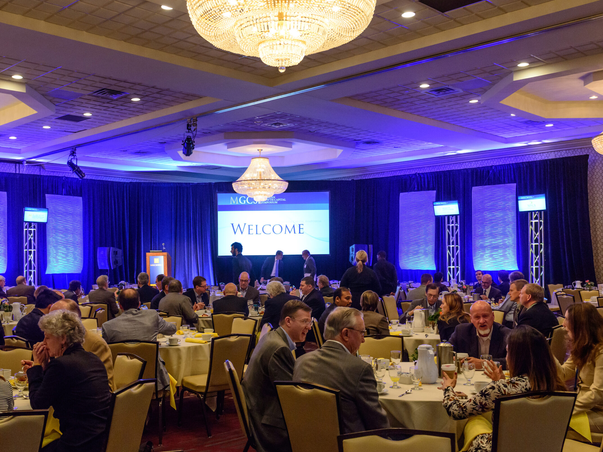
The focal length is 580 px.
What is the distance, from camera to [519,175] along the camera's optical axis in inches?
554

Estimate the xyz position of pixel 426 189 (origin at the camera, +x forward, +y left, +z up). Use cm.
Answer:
(1592, -337, 98)

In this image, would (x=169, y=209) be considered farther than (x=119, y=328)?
Yes

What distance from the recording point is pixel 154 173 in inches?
693

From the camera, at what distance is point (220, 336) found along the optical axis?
17.8 ft

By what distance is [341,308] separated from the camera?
3.56 meters

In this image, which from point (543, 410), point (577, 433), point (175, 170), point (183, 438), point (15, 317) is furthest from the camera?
point (175, 170)

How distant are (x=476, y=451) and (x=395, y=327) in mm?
3739

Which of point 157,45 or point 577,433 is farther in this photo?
point 157,45

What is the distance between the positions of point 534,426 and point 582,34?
497 centimetres

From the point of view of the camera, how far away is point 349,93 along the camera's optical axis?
851cm

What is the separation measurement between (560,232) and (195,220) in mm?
10222

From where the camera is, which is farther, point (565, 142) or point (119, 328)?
point (565, 142)

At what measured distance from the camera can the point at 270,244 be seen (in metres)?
16.8

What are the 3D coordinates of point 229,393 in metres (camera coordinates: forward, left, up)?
(6.94, 0.86, -2.01)

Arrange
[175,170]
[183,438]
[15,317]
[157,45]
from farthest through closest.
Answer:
[175,170], [15,317], [157,45], [183,438]

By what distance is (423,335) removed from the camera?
245 inches

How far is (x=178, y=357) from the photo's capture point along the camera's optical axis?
5788 millimetres

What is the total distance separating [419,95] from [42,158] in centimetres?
970

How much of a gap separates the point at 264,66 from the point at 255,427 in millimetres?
5115

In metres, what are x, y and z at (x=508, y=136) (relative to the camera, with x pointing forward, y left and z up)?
(12.92, -4.52, 1.95)

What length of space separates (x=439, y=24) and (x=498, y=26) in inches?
24.0

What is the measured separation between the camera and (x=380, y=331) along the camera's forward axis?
595 centimetres
